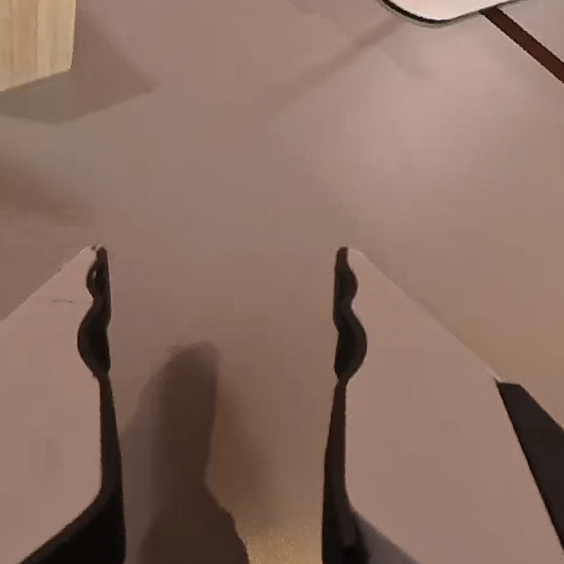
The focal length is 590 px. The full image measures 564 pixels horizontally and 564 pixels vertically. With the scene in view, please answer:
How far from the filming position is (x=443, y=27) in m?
0.359

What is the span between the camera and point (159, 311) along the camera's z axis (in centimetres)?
19.2

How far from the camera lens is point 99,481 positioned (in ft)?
0.235

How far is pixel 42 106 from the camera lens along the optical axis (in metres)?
0.222

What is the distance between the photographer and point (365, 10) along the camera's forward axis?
1.117 ft

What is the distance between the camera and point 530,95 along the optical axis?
1.147 ft

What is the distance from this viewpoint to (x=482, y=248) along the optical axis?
265 mm

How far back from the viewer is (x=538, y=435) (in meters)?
0.086
